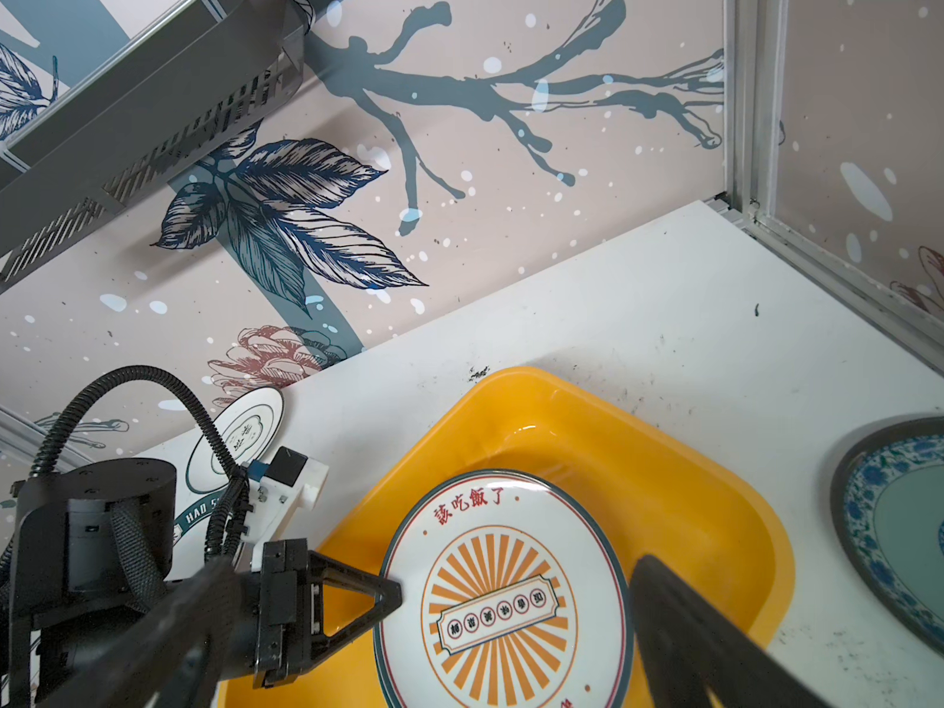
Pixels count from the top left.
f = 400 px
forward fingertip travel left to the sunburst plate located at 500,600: 12.2 cm
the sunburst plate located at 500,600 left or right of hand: right
